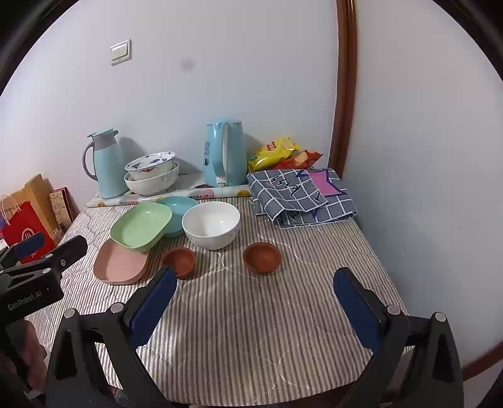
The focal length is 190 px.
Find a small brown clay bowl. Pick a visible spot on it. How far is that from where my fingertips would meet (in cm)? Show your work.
Where the fingertips would meet: pixel (257, 266), depth: about 12.9 cm
Small brown clay bowl: pixel (261, 257), depth: about 37.6 cm
Ahead = object depth - fingertip depth = 37.6 - 12.9 = 24.7 cm
Right of the fingertips: about 1.0 cm
Down from the fingertips: about 5.0 cm
Total distance = sqrt(ahead^2 + right^2 + down^2) = sqrt(24.7^2 + 1.0^2 + 5.0^2) = 25.2 cm
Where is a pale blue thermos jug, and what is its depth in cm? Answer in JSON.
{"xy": [110, 172], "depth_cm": 51.5}
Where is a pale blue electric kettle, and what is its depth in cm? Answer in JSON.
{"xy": [226, 129], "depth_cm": 47.2}
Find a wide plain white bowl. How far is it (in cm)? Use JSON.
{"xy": [152, 186], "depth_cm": 51.1}
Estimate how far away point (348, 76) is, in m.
0.504
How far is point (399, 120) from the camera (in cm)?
36.2
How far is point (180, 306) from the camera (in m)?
0.290
